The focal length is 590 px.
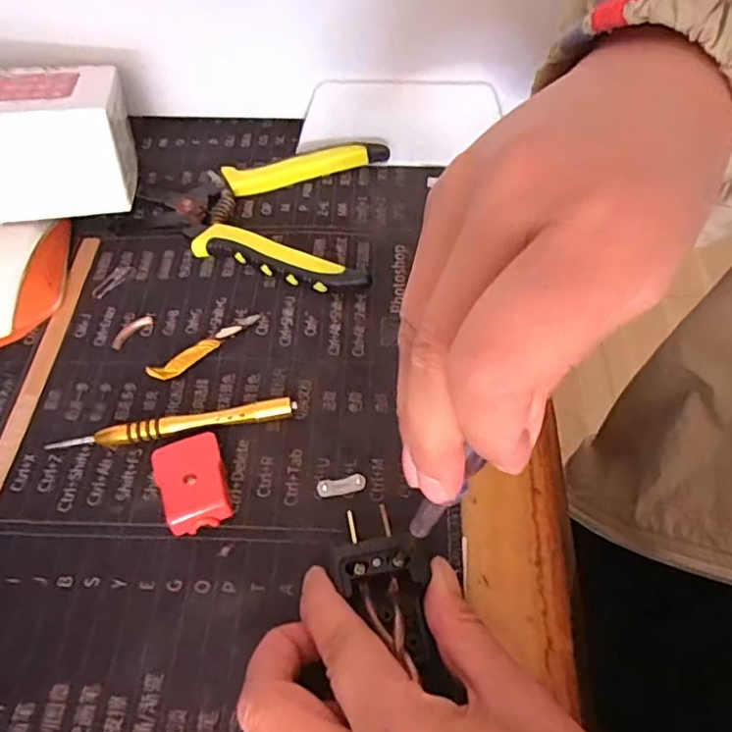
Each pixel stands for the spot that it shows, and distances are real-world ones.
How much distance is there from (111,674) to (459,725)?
14.0 cm

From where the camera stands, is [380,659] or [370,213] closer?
[380,659]

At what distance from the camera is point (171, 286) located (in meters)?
0.33

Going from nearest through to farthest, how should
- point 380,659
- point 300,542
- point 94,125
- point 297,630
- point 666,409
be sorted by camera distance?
point 380,659 < point 297,630 < point 300,542 < point 94,125 < point 666,409

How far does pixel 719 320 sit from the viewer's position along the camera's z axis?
0.29 meters

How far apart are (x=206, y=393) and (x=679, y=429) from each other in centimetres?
26.2

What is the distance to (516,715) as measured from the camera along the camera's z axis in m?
0.18

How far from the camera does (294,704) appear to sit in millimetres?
182

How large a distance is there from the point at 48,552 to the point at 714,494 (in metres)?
0.32

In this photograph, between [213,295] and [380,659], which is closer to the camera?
[380,659]

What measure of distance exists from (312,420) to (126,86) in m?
0.27

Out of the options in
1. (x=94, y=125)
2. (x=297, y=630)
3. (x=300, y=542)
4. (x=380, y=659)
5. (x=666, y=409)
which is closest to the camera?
(x=380, y=659)

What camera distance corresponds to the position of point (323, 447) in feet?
0.89

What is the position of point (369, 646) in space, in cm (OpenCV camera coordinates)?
(0.1, 9.0, 18.9)

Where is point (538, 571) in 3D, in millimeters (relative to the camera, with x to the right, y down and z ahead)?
(72, 86, 246)

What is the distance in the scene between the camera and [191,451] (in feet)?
0.86

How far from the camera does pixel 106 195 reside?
0.32 m

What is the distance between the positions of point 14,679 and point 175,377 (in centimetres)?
13.9

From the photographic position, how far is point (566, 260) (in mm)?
124

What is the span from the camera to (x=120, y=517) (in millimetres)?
259

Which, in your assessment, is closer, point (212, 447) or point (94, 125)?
point (212, 447)

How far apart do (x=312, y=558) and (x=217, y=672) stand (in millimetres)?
54

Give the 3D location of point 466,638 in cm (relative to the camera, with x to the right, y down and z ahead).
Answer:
(3.4, 9.3, 20.2)
